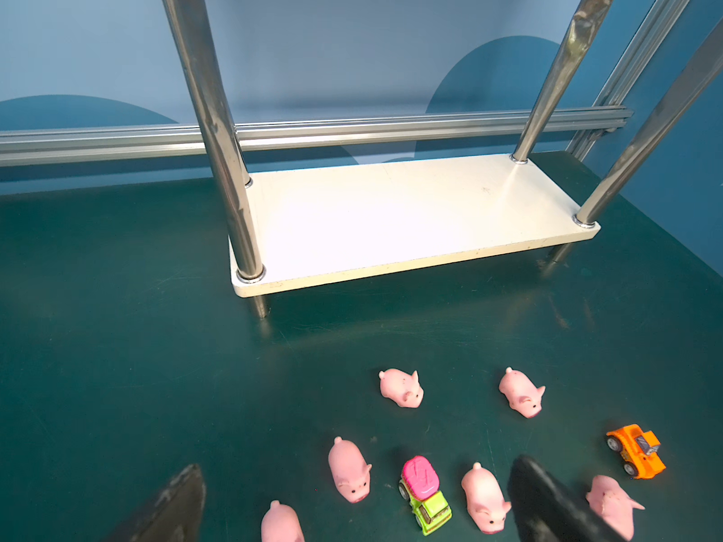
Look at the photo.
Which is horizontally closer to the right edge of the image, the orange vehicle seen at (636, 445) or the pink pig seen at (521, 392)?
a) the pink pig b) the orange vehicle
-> b) the orange vehicle
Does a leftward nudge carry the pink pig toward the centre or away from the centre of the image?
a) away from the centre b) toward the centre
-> b) toward the centre
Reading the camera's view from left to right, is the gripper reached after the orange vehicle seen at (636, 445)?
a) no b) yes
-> a) no
